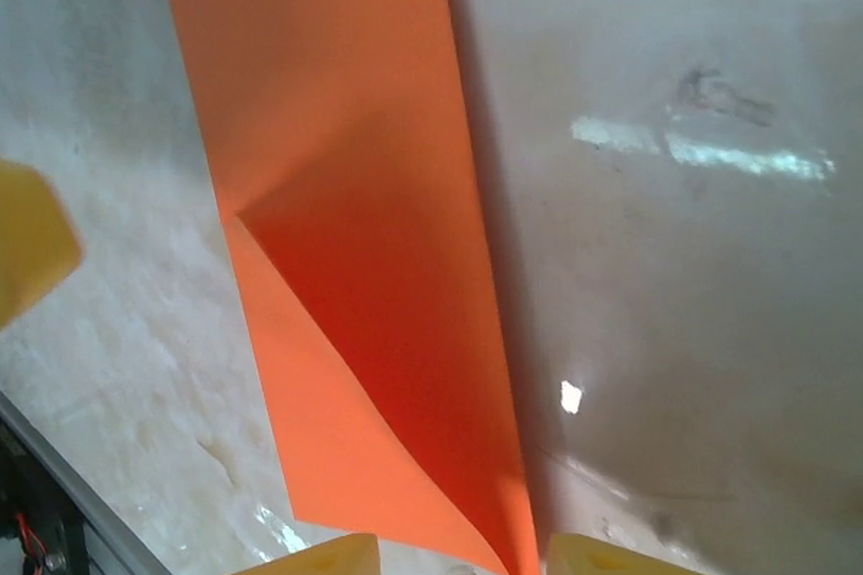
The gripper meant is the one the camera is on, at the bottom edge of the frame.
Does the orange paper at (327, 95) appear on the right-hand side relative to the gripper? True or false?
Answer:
false
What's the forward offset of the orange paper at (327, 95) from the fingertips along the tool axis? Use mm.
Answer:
64
